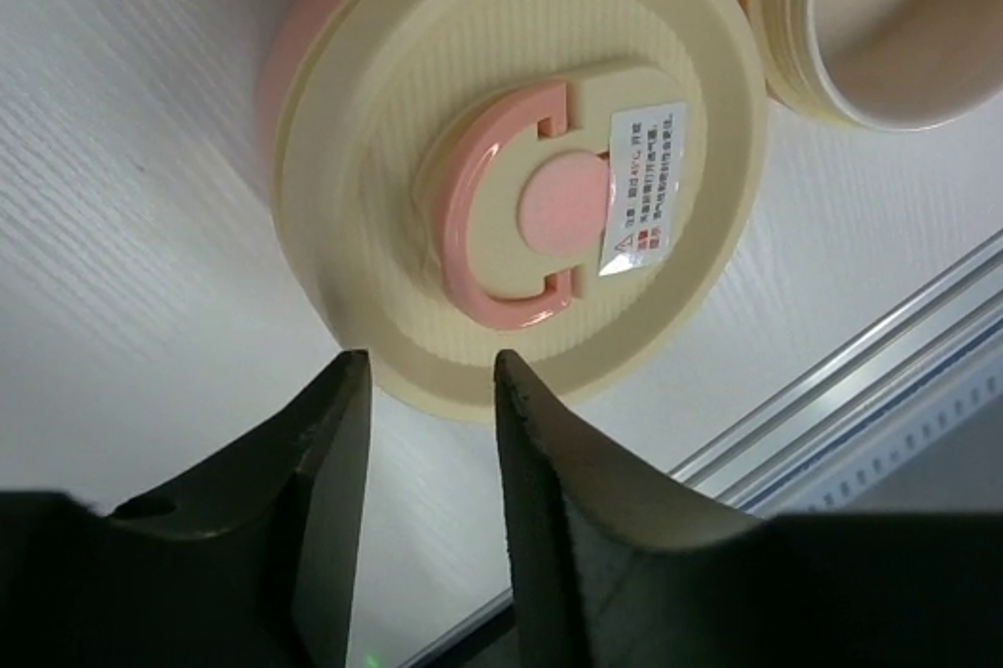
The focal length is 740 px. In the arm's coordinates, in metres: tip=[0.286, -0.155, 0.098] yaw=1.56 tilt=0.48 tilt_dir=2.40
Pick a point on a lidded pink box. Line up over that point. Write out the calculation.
Lidded pink box: pixel (536, 179)
Where the gripper would land: (404, 329)
Error right in the image ≈ 0.028 m
Error up in the image ≈ 0.032 m
Image right, in the arm's axes = (cos(yaw), sin(yaw)) = (cos(1.56), sin(1.56)) = (0.011, 1.000)
Image up, in the arm's axes = (-sin(yaw), cos(yaw)) = (-1.000, 0.011)
Move = error right · image right + error up · image up = 0.028 · (0.011, 1.000) + 0.032 · (-1.000, 0.011) = (-0.032, 0.028) m
Target = tip + move = (0.286, -0.155) + (-0.032, 0.028) = (0.254, -0.127) m
Length of the move = √((-0.032)² + 0.028²) = 0.043 m
Lined up before moving (within 0.02 m)? 0.043 ≥ 0.02, so no
